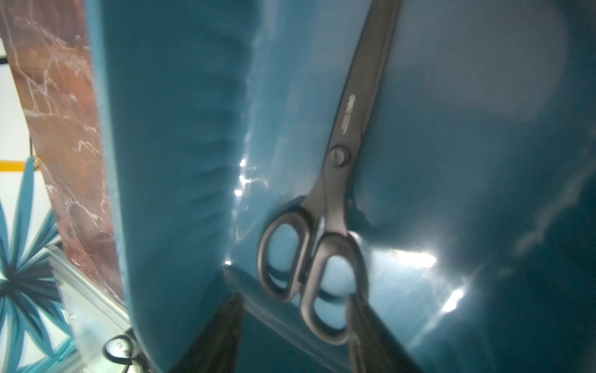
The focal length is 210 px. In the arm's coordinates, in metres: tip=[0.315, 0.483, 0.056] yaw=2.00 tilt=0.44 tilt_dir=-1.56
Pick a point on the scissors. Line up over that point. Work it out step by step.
Scissors: at (338, 154)
Where the gripper would land: (311, 270)
Gap right in the picture ≈ 0.010 m
Gap up in the picture ≈ 0.059 m
Picture right, in the arm's axes = (cos(yaw), sin(yaw)) = (cos(2.00), sin(2.00)) = (-0.416, 0.909)
Picture up, in the arm's axes = (-sin(yaw), cos(yaw)) = (-0.909, -0.416)
Move = gap right · picture right + gap up · picture up = 0.010 · (-0.416, 0.909) + 0.059 · (-0.909, -0.416) = (-0.058, -0.015) m
New position = tip + move = (0.315, 0.483) + (-0.058, -0.015) = (0.257, 0.468) m
Length of the move = √((-0.058)² + (-0.015)²) = 0.060 m
Lined up before moving (within 0.02 m)? 0.060 ≥ 0.02, so no
